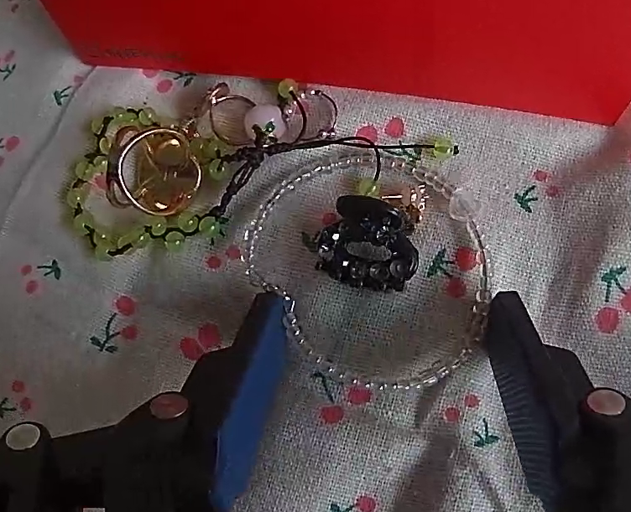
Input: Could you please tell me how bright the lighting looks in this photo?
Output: Fairly dim and soft
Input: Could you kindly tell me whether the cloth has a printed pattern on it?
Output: Yes, the cloth has a printed pattern.
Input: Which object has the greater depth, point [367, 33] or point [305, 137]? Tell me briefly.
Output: That would be point [305, 137].
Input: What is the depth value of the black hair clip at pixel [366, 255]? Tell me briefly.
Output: Looks like 0.123 metres.
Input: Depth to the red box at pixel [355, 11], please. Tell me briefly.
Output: The red box at pixel [355, 11] sits about 0.112 metres away.
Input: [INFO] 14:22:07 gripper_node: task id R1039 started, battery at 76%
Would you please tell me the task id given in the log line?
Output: R1039
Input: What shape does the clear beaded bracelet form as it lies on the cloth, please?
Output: Roughly a circle
